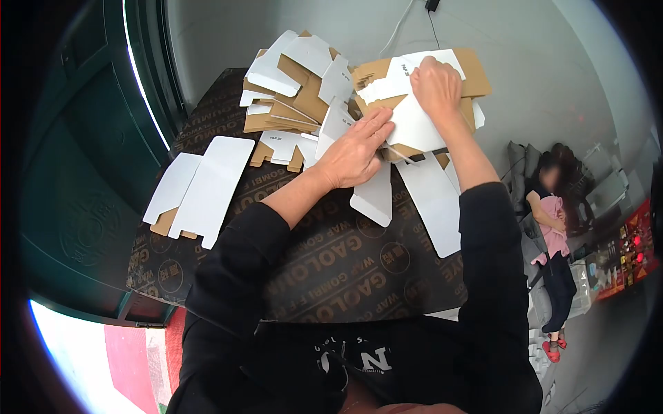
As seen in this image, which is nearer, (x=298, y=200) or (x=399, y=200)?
(x=298, y=200)

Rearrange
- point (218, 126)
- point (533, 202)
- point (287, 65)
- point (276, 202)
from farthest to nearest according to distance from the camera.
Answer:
point (533, 202)
point (218, 126)
point (287, 65)
point (276, 202)

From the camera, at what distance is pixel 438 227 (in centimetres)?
43.2

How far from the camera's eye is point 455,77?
0.26 m

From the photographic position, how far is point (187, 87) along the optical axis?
840mm

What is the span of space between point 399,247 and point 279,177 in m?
0.28

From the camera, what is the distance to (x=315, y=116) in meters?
0.39

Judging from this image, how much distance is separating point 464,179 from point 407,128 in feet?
0.45

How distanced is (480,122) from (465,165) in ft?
0.71

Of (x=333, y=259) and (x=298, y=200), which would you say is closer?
(x=298, y=200)

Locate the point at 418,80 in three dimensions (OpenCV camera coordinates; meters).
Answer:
(0.126, -0.218, 0.294)

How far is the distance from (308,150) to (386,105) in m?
0.19

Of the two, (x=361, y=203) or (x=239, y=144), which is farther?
(x=239, y=144)

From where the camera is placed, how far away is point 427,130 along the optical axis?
0.34 meters

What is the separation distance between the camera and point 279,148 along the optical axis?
0.43m

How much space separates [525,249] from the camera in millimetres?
967

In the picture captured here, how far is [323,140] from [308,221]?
150 millimetres

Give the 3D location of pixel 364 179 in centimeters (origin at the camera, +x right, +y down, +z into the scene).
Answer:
(3.1, -4.6, 31.9)

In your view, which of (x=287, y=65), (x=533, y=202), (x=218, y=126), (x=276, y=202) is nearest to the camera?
(x=276, y=202)

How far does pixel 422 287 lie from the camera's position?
373mm

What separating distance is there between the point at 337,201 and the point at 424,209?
7.68 inches

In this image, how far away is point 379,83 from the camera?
334 millimetres

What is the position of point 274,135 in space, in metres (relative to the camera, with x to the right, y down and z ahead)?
(-0.160, -0.172, 0.451)
